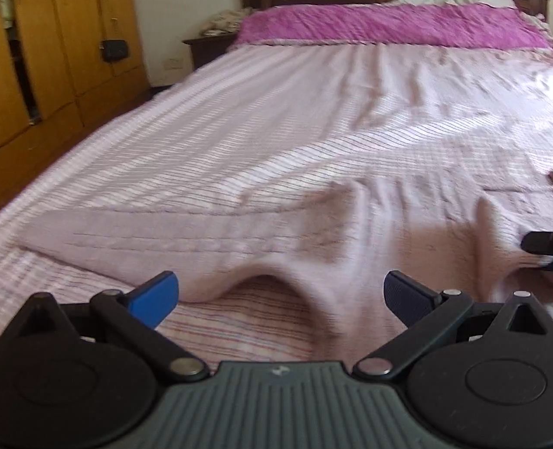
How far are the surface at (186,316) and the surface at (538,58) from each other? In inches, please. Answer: about 69.6in
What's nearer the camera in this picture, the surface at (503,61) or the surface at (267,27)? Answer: the surface at (503,61)
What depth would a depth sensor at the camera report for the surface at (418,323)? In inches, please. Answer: about 3.1in
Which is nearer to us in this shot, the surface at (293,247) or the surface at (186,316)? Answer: the surface at (186,316)
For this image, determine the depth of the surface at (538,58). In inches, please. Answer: about 40.2in
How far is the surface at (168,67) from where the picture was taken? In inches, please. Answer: about 88.6in
